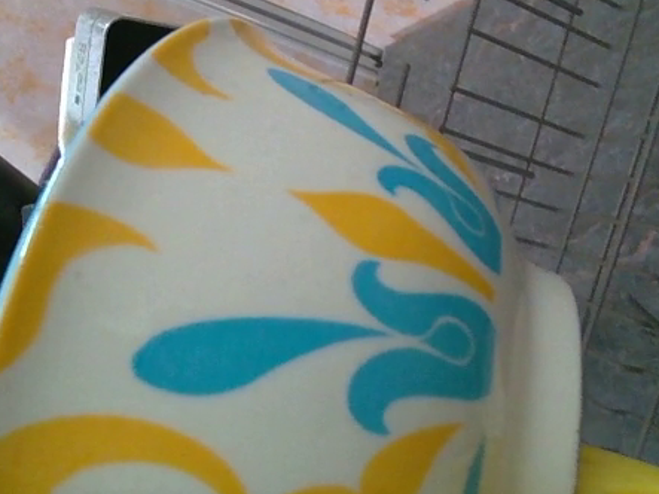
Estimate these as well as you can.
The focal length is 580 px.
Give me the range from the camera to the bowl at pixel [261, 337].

From where the picture was taken, the bowl at pixel [261, 337] is about 5.3 cm away.

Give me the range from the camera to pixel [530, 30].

From where the picture was taken, pixel [530, 30] is about 58.2 cm away.

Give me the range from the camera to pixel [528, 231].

From where the picture was taken, pixel [528, 231] is about 52.7 cm away.

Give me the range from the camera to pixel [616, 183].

From where the picture was taken, pixel [616, 183] is about 45.9 cm away.

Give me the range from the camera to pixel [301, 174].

From where the picture was taken, pixel [301, 174] is about 6.2 cm away.

